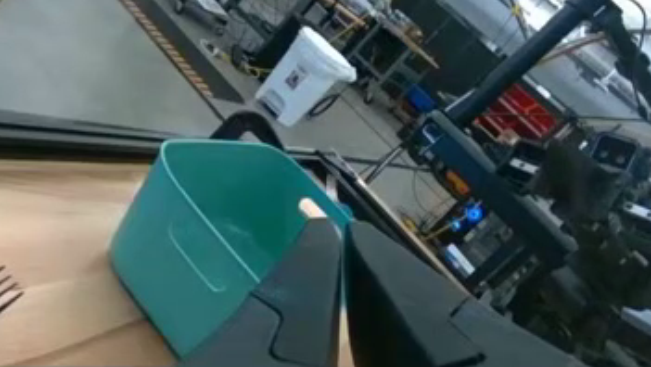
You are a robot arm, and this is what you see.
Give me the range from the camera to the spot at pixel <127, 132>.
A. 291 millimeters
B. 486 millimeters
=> B
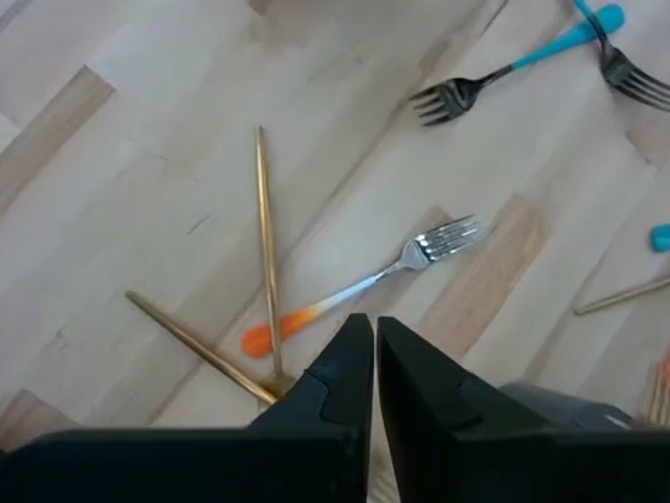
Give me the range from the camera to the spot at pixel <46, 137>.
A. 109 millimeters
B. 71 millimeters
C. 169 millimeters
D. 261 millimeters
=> D
